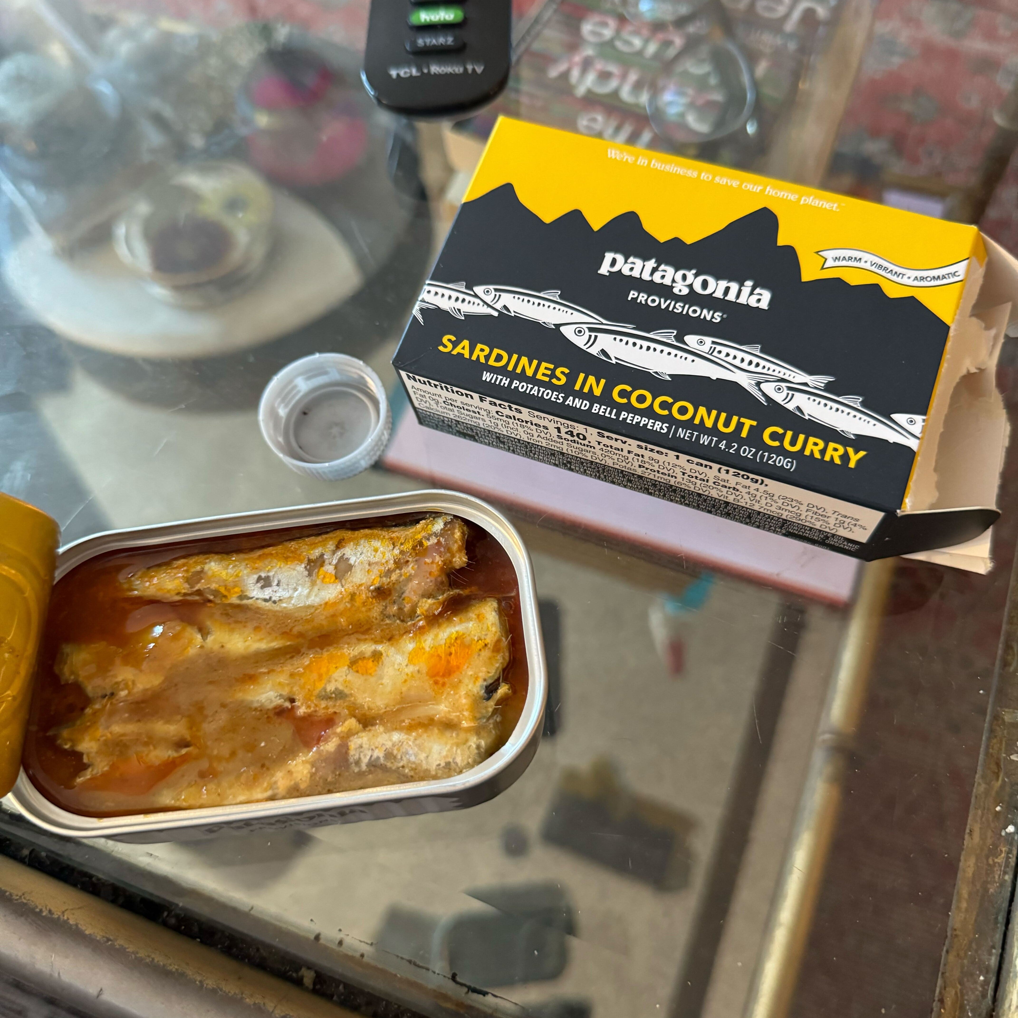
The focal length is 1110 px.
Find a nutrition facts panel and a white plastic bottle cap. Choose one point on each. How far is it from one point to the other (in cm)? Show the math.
Nutrition facts panel: at (645, 465), depth ~ 21.9 cm
White plastic bottle cap: at (326, 415), depth ~ 25.4 cm
Difference across the image ~ 7.0 cm
Depth difference = 25.4 - 21.9 = 3.5 cm
Straight-line distance = sqrt(difference across the image**2 + depth difference**2) = sqrt(7.0**2 + 3.5**2) = 7.8 cm
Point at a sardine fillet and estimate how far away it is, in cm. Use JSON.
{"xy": [341, 765], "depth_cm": 20.7}
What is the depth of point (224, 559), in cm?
22.1
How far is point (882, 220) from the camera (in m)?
0.220
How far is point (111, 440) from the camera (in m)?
0.261
